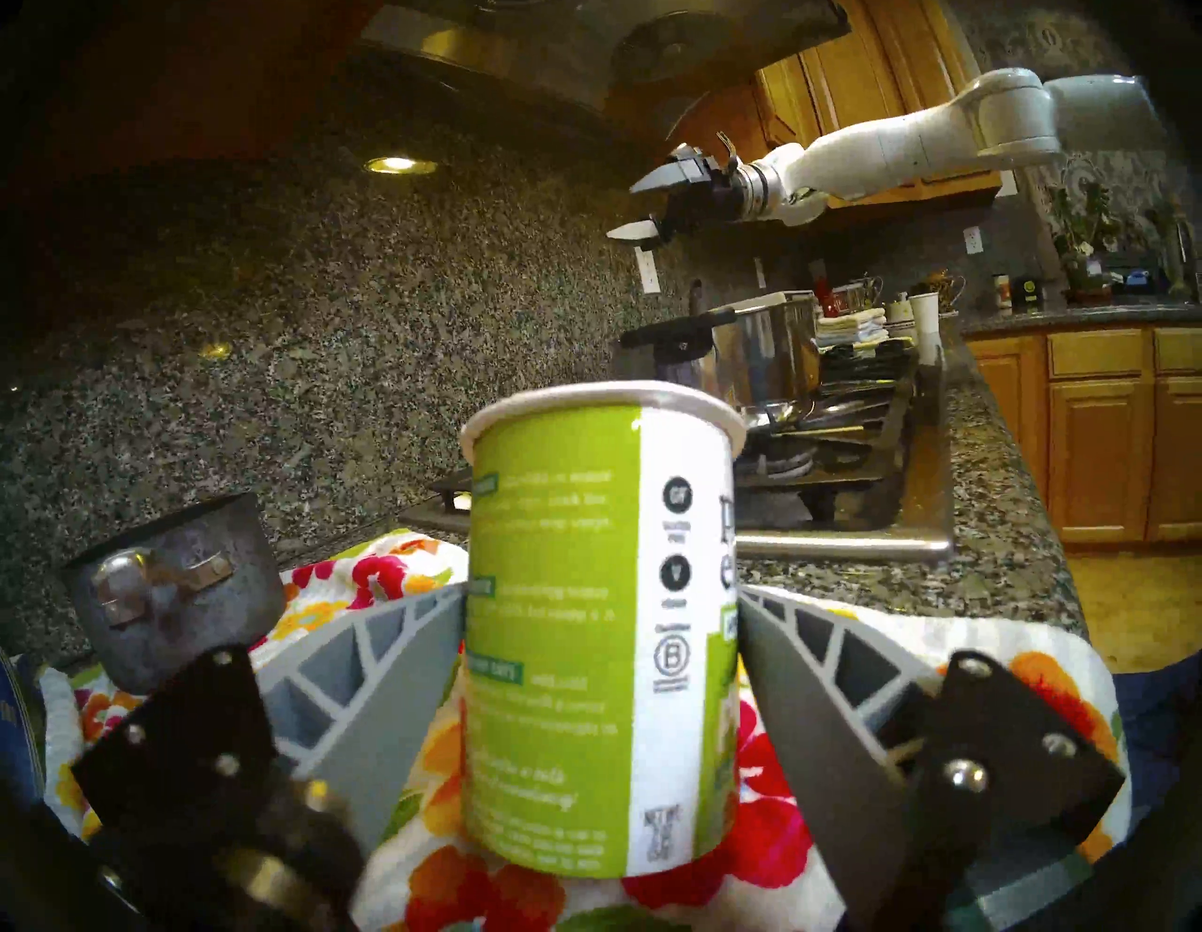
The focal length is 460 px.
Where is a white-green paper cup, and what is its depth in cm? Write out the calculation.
Pixel: (598, 658)
Endpoints: (602, 383), (605, 877)
Size in pixels = sqrt((605 - 602)^2 + (877 - 383)^2) = 494 px
Actual size: about 9.7 cm
Depth = focal length * actual size / size in pixels = 460 * 9.7 / 494 = 9.0 cm
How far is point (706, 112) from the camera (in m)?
0.976
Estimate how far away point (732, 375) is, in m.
0.369
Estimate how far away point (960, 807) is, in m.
0.041
